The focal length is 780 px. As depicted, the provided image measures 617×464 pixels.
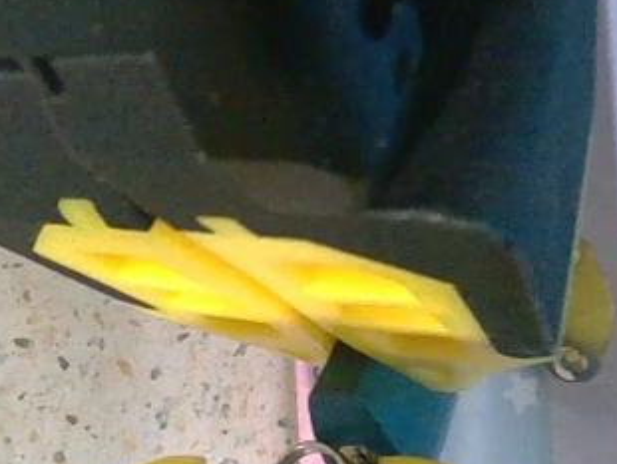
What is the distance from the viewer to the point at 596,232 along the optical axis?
120mm

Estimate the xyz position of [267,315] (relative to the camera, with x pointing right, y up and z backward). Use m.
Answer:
(-0.004, -0.009, -0.082)

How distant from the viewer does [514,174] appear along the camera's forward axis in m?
0.049

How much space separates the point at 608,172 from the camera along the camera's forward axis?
0.393 ft

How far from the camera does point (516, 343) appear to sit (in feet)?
0.226

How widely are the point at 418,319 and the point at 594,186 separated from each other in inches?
2.46

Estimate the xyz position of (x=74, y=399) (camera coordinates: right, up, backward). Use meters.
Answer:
(-0.041, -0.029, -0.137)

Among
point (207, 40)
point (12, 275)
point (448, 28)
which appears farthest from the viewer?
point (12, 275)

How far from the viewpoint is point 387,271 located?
56mm

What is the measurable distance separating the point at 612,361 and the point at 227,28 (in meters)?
0.100

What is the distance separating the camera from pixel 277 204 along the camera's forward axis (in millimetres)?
48

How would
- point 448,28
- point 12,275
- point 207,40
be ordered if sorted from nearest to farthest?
point 207,40, point 448,28, point 12,275

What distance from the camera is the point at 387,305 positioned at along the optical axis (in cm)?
6.8

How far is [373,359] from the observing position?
9.2cm

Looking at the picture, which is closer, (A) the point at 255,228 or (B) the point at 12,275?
(A) the point at 255,228

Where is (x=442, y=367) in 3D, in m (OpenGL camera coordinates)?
(0.015, -0.015, -0.089)

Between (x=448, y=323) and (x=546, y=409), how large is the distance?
64mm

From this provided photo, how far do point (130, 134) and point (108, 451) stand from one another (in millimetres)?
109

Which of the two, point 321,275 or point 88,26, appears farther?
point 321,275

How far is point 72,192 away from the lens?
0.197 feet

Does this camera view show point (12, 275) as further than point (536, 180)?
Yes

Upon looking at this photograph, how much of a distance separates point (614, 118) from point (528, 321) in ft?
0.229
